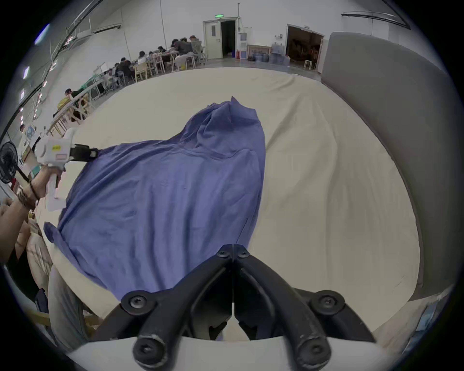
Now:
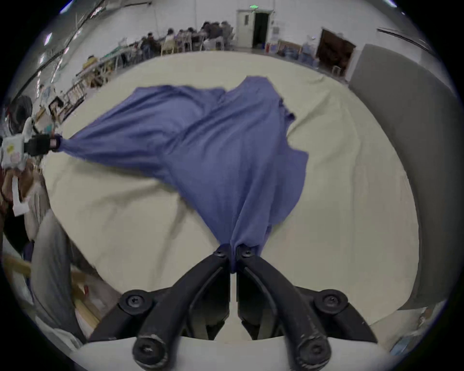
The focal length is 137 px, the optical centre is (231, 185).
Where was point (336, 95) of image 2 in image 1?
[307, 96]
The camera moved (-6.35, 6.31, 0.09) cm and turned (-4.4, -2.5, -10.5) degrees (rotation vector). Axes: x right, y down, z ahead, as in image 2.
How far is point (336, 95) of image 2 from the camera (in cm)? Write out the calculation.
Match in image 1: (307, 96)
Lens distortion: too large to triangulate
Depth by eye ≈ 43.9 cm
